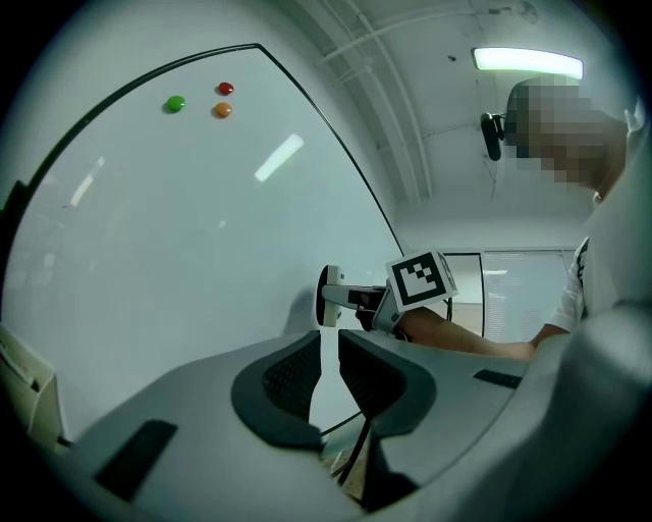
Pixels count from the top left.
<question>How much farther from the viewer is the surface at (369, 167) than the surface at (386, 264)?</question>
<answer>150.9 centimetres</answer>
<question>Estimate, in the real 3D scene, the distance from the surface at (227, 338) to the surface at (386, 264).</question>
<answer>24.7 centimetres</answer>
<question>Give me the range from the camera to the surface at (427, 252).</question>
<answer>16.7 centimetres</answer>
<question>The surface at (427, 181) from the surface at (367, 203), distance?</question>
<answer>235.4 centimetres</answer>
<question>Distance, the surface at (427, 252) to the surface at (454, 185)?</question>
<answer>301.0 centimetres</answer>
